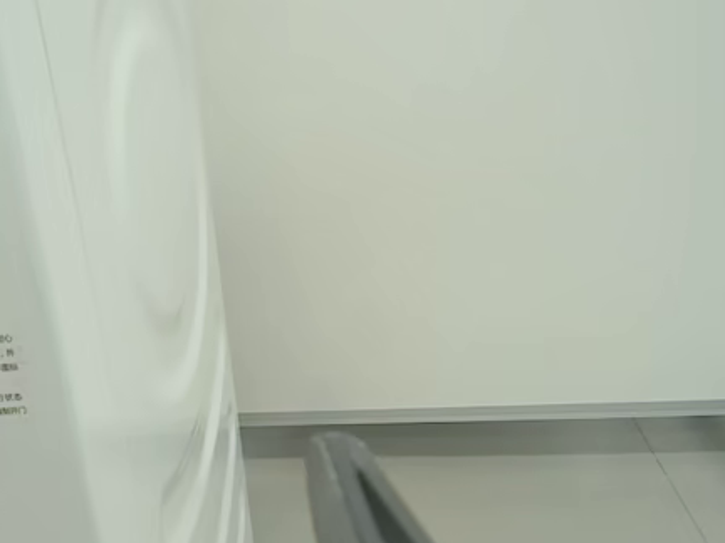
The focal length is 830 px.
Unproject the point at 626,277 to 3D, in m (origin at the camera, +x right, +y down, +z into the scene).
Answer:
(0.252, 0.011, 0.942)

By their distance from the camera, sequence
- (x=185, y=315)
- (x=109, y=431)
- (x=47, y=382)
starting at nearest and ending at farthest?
(x=47, y=382) < (x=109, y=431) < (x=185, y=315)

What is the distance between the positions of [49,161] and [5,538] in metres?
0.16

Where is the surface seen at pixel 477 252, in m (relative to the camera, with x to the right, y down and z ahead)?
(0.108, -0.018, 0.924)

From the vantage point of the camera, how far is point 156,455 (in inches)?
16.62

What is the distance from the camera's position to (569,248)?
0.93 meters

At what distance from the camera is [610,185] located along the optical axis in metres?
0.91

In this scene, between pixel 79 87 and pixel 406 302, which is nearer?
pixel 79 87

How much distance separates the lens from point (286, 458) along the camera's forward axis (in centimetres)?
102.3

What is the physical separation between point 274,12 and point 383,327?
0.34 meters

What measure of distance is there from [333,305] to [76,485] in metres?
0.63

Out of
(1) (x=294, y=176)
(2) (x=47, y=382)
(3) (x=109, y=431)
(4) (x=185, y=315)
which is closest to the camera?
(2) (x=47, y=382)

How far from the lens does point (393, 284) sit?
0.93 metres

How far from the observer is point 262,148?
0.88 metres

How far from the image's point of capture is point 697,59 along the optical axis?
2.880 ft

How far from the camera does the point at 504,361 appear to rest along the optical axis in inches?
37.88

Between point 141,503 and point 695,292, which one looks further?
point 695,292

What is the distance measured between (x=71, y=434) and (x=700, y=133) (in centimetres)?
74.5

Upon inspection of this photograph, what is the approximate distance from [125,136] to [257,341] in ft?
1.77

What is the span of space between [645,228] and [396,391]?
28.3 centimetres

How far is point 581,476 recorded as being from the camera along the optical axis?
3.231 feet

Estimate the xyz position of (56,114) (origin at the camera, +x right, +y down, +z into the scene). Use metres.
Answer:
(-0.115, -0.062, 0.309)
